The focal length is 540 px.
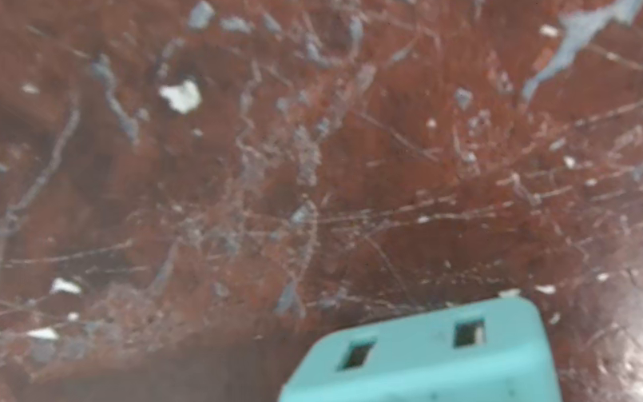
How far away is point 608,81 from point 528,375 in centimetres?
4.5

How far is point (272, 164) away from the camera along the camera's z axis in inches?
3.82

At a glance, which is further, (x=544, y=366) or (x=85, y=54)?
(x=85, y=54)

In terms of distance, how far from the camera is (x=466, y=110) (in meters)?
0.086

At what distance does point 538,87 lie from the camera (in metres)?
0.082

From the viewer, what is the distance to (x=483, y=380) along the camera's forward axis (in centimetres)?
6.7

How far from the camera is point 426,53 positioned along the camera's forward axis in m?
0.087

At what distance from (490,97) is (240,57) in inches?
1.65

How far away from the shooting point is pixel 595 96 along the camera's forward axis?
0.080 meters

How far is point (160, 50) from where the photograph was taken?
0.099 metres

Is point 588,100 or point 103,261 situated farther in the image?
point 103,261

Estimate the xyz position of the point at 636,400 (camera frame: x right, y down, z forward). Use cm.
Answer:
(5.7, 3.4, 8.6)

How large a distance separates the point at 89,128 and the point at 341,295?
5.2cm

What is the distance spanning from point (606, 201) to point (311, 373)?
5.4 cm

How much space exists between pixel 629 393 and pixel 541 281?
26 millimetres

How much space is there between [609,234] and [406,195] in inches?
1.37

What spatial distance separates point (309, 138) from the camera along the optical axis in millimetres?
94

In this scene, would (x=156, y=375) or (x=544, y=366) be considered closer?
(x=544, y=366)

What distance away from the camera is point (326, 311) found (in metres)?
0.099

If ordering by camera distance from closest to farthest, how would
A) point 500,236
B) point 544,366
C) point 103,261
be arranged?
point 544,366 → point 500,236 → point 103,261

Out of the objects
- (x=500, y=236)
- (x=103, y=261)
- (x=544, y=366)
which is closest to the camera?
(x=544, y=366)

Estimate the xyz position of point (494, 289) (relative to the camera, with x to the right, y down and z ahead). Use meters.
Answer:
(0.031, 0.015, 0.090)

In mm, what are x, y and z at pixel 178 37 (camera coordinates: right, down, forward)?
(-22, -25, 98)
